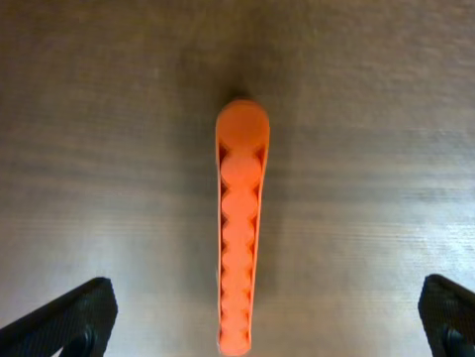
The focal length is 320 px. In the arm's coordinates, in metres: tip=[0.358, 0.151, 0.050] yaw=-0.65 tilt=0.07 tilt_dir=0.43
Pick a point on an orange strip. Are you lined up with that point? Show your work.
Orange strip: pixel (243, 120)
Going straight down, the gripper lands at: (265, 206)
Offset right in the picture ≈ -0.007 m
Offset up in the picture ≈ 0.045 m
Picture right, in the arm's axes = (cos(yaw), sin(yaw)) = (cos(-0.65), sin(-0.65)) = (0.796, -0.605)
Picture up, in the arm's axes = (-sin(yaw), cos(yaw)) = (0.605, 0.796)
Move = offset right · picture right + offset up · picture up = -0.007 · (0.796, -0.605) + 0.045 · (0.605, 0.796) = (0.022, 0.040) m
Target = tip + move = (0.358, 0.151) + (0.022, 0.040) = (0.380, 0.191) m
Distance to move = √(0.022² + 0.040²) = 0.046 m
Lined up (within 0.02 m)? 0.046 ≥ 0.02, so no
